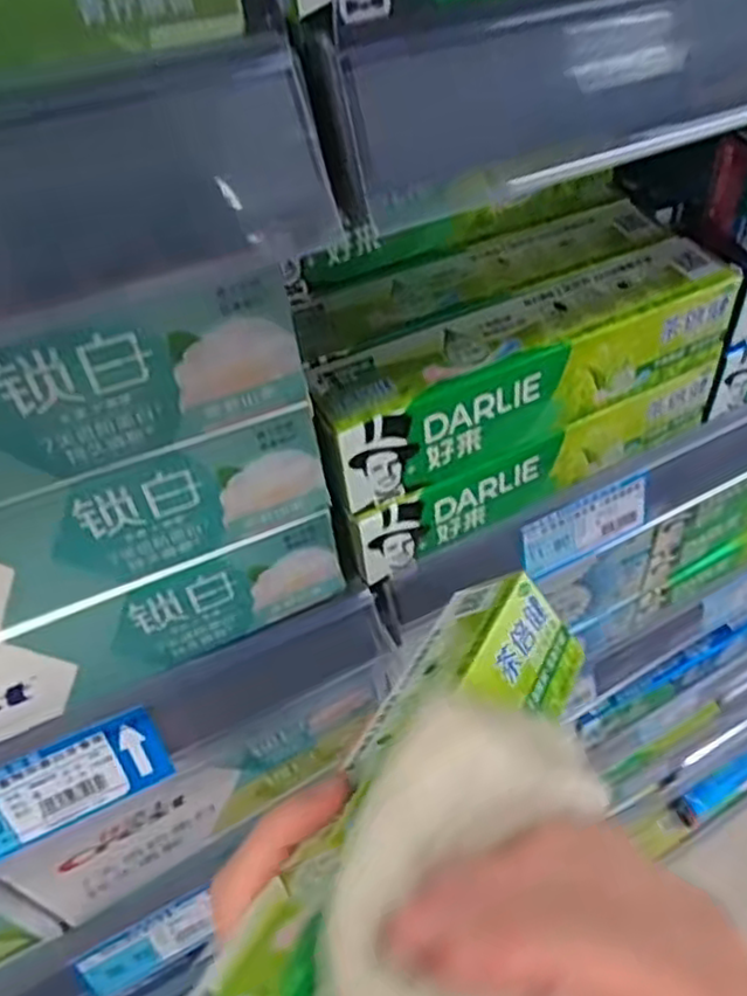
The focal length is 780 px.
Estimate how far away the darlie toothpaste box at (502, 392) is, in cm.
34.3
